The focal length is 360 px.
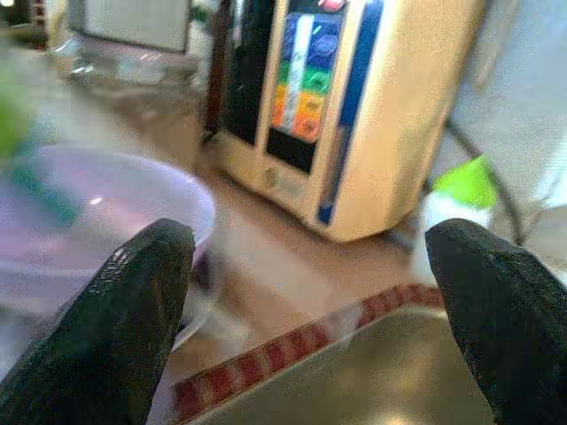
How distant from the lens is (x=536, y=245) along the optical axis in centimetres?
32.8

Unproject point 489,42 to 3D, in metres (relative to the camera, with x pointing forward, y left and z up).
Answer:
(0.336, -0.201, 0.160)

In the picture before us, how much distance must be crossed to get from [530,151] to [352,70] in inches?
7.62

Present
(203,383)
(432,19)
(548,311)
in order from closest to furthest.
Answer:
(548,311), (203,383), (432,19)

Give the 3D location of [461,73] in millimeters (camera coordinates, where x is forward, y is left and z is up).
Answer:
(342, -176, 132)

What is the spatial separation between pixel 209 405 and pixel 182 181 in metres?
0.146

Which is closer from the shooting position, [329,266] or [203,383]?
[203,383]

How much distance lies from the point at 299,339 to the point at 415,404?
0.164 m

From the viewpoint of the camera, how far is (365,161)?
0.285 m

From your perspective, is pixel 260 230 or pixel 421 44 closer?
pixel 421 44

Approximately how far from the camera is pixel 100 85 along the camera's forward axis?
1.040 feet

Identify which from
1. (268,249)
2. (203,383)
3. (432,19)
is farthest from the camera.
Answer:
(268,249)

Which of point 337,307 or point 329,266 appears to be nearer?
point 337,307

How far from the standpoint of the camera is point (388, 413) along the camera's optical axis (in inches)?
12.47

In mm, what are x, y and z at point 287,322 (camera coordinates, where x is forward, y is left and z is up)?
(238, -4, -77)

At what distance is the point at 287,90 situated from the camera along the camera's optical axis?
1.063ft

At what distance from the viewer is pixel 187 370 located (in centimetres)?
18.9

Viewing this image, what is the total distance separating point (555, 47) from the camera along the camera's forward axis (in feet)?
1.002

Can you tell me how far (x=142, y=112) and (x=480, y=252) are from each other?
0.322 meters

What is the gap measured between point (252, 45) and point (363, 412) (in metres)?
0.364

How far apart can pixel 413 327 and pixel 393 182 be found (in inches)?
4.94

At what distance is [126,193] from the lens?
255 millimetres

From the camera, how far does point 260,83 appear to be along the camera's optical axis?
352 mm
